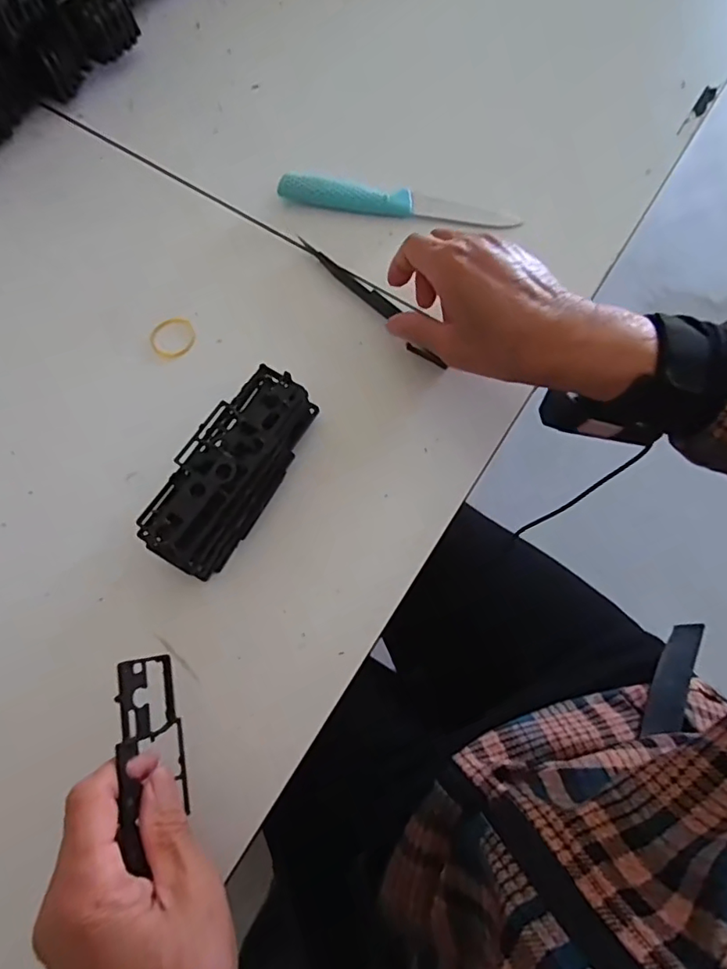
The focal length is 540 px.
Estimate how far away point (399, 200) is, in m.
0.41
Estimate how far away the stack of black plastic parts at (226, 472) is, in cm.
33.4
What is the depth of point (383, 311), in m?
0.38
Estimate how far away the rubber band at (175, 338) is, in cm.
38.4
